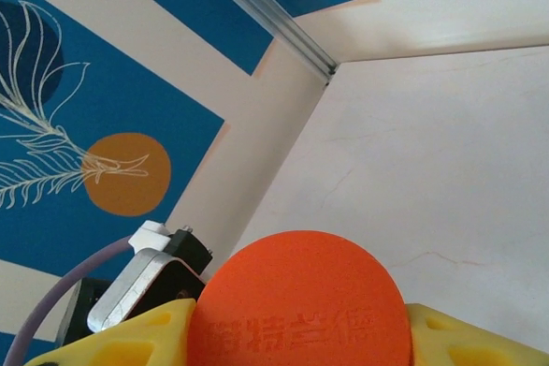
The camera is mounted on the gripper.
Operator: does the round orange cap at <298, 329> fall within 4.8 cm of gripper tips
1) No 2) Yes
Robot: 2
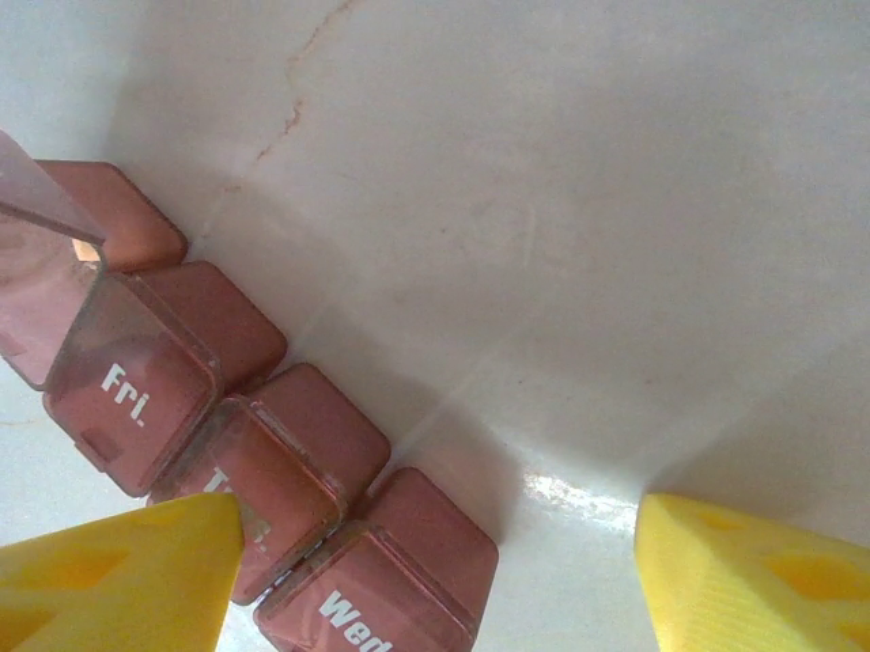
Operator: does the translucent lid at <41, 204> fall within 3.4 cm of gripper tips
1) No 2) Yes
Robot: 1
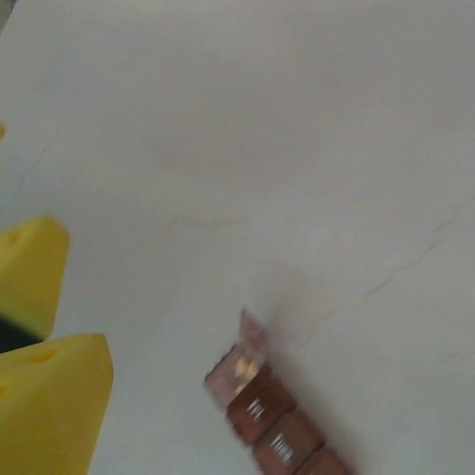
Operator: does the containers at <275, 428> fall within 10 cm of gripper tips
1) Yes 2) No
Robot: 2
